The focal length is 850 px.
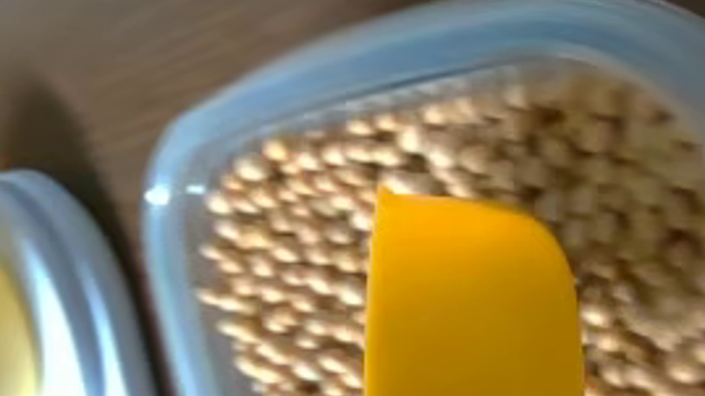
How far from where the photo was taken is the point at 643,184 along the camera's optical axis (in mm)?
143

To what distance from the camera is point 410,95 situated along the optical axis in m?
0.166

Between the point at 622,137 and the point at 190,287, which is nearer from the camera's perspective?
the point at 622,137

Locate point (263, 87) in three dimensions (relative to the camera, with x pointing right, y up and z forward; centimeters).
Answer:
(-2.0, 2.4, 18.8)

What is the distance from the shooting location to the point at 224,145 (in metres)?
0.205

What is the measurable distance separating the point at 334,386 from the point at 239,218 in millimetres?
48

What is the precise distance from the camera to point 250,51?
0.959ft

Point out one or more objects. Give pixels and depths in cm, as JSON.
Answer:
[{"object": "beans", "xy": [292, 274], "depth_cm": 20.7}]

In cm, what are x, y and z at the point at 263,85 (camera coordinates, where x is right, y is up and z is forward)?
(-2.0, 2.5, 18.9)

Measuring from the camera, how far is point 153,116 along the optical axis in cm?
34.5

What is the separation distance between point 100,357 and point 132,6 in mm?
153

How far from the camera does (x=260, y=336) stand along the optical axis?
21.7cm

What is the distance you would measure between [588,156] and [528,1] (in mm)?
30

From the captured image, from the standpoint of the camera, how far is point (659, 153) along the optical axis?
141 mm

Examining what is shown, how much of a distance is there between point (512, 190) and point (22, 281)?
0.945 ft

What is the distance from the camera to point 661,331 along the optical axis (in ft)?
0.479

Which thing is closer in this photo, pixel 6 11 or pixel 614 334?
pixel 614 334
